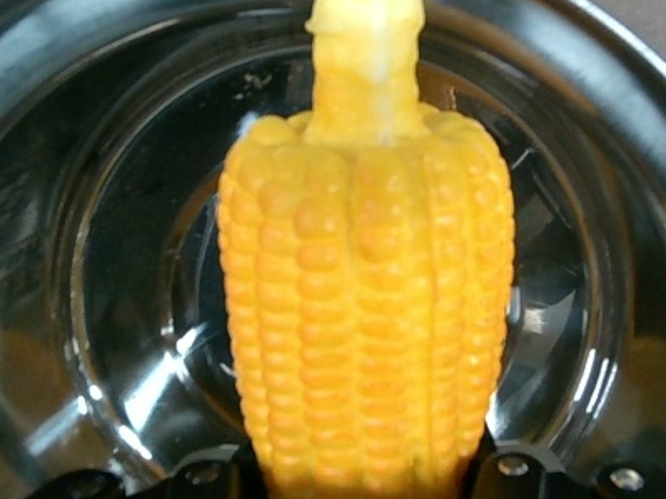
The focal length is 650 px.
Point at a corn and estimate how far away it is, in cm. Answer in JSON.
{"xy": [364, 204], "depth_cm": 9.8}
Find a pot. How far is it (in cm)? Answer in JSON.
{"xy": [64, 117], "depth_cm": 16.6}
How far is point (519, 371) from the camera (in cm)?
24.3
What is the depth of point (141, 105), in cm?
18.9
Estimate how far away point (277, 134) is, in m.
0.108
